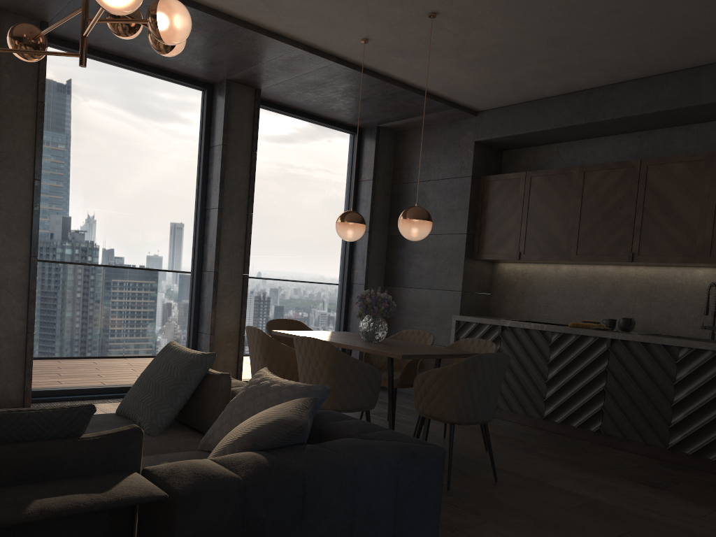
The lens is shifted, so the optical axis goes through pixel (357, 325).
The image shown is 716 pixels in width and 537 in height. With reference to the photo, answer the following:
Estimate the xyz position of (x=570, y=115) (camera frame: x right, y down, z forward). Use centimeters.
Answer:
(191, -189, 556)

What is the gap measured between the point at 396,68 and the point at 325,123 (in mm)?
1719

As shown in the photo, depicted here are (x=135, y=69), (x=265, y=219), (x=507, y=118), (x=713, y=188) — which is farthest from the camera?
(x=265, y=219)

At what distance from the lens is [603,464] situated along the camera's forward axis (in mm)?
4554

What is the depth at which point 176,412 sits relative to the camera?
3037mm

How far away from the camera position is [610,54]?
465 centimetres

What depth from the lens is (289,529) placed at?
1.89 meters

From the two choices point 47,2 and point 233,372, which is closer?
point 47,2

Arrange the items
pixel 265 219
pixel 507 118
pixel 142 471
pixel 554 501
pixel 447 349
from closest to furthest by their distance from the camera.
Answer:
1. pixel 142 471
2. pixel 554 501
3. pixel 447 349
4. pixel 507 118
5. pixel 265 219

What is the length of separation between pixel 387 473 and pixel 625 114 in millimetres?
4342

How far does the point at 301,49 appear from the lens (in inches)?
193

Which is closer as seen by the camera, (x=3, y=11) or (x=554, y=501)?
(x=554, y=501)

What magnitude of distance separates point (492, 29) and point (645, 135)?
6.67ft

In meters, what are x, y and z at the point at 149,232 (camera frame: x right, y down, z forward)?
(-1.93, -0.86, 5.73)

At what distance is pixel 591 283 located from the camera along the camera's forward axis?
5888mm

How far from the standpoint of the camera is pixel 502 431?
17.8 ft

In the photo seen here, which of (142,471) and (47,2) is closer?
(142,471)

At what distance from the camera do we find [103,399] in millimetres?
5464

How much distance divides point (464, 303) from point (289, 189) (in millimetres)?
2245

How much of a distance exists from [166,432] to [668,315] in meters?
4.35

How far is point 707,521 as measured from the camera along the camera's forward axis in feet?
11.4

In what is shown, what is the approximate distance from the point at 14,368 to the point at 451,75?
4345 mm

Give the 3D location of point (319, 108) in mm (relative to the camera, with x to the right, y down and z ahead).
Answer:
(-408, -2281, 6490)
